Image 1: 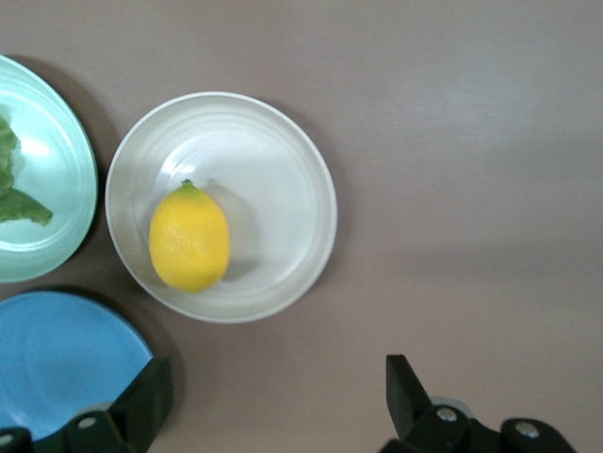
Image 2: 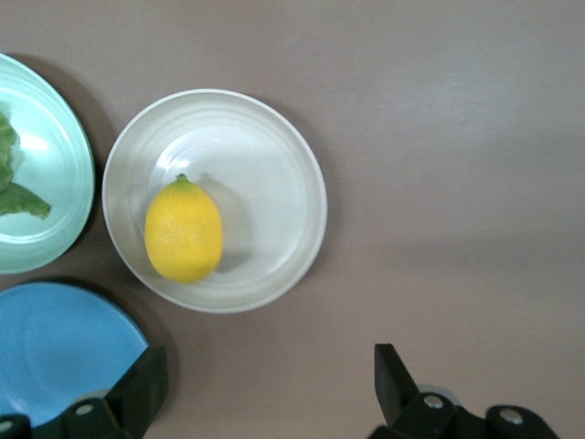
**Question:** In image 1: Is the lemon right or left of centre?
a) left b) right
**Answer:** a) left

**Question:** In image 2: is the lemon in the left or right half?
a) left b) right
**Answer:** a) left

